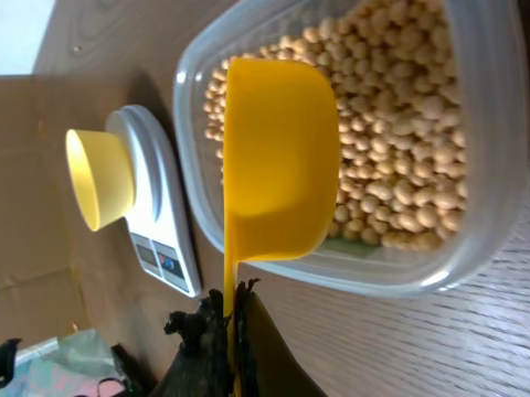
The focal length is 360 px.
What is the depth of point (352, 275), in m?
0.131
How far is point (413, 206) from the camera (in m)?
0.127
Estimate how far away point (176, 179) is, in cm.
37.5
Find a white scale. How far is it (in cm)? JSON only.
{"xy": [156, 218], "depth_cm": 39.7}
